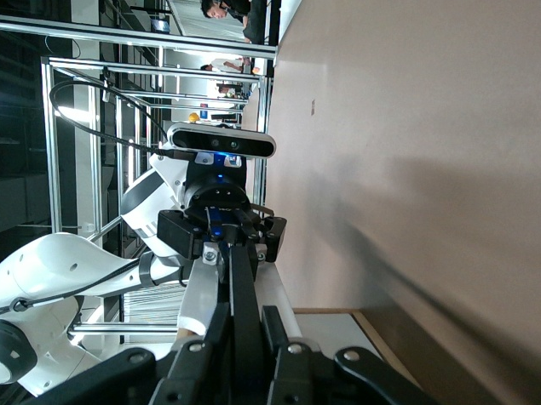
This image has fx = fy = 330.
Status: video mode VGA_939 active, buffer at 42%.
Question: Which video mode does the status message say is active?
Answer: The active video mode is VGA_939.

Question: Answer this for the image: the bar at column 239, row 298 closer to the camera than the point at column 262, row 277?
Answer: Yep.

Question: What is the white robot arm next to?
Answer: The white robot arm is next to a frame made of metal bars.

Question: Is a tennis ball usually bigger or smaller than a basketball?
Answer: A tennis ball is smaller than a basketball.

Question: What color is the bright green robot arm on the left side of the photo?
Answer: White

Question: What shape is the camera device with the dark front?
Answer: It is a long bar shape with rounded ends.

